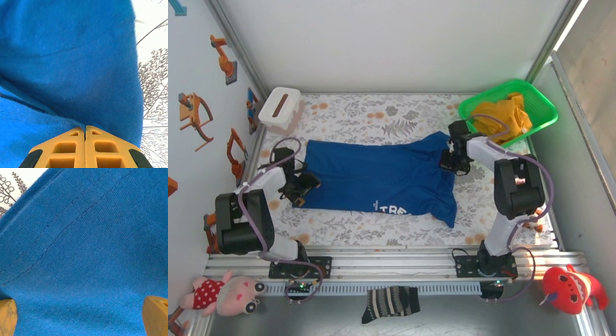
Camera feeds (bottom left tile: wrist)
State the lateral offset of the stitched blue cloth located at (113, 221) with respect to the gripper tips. 1.5 centimetres to the right
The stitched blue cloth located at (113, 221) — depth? approximately 8.0 centimetres
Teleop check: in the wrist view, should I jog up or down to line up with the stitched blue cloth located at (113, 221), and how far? 4.5 centimetres up
